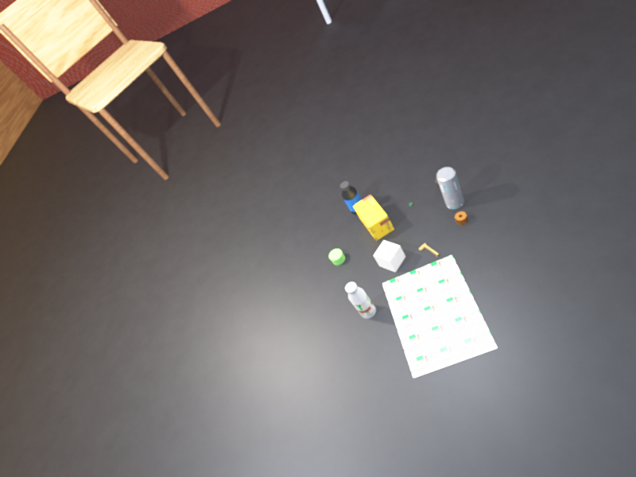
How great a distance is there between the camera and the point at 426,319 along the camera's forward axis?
119.3 cm

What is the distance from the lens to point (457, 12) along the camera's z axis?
2.007 m

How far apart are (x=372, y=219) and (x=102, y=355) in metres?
1.095

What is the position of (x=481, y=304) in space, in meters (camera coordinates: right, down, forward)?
(0.412, 0.168, 1.152)

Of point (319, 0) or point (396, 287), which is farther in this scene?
point (319, 0)

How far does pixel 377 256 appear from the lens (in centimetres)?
131.3

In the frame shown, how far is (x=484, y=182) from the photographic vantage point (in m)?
1.380

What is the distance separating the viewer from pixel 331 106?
198.6 centimetres

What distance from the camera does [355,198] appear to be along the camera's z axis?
1.480 meters

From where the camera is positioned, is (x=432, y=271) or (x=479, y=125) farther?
(x=479, y=125)

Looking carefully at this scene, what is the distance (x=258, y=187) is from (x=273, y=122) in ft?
1.360

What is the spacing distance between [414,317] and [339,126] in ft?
3.151

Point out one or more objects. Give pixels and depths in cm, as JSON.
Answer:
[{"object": "cylinder", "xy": [337, 257], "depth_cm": 141.5}, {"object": "can", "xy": [450, 188], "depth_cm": 129.5}, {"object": "bottle", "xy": [350, 195], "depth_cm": 146.7}, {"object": "cube", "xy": [389, 256], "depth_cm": 129.3}]

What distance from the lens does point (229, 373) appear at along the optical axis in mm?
1363

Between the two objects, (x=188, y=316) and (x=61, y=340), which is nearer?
(x=188, y=316)

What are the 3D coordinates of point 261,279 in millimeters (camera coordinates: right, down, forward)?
(-192, 138, 1541)

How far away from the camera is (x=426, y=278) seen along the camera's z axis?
1.266 meters

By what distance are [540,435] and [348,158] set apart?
3.654 ft
